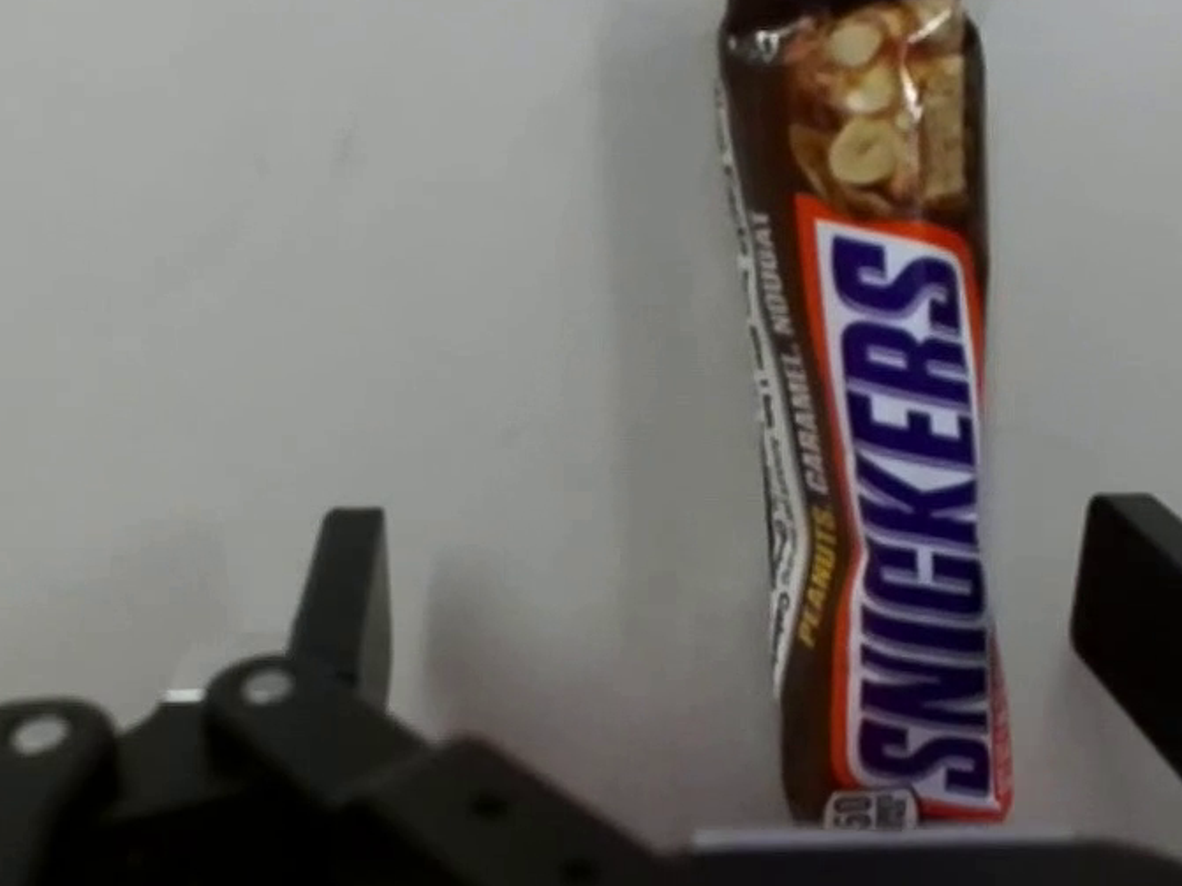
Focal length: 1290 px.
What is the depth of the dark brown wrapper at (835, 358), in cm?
16.1
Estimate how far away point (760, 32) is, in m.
0.155
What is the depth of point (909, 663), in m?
0.163
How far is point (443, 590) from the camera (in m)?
0.184
